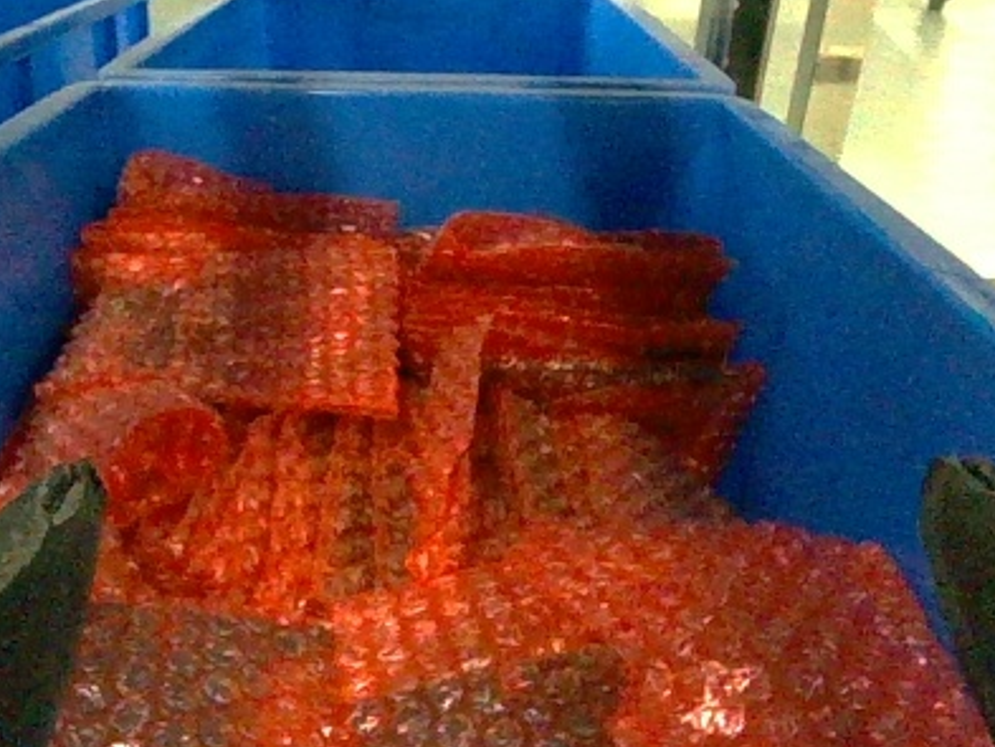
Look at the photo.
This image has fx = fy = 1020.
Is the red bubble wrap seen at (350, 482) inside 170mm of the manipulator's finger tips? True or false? False
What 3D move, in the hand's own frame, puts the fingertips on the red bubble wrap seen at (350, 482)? 35mm left, then 164mm down, then 185mm forward
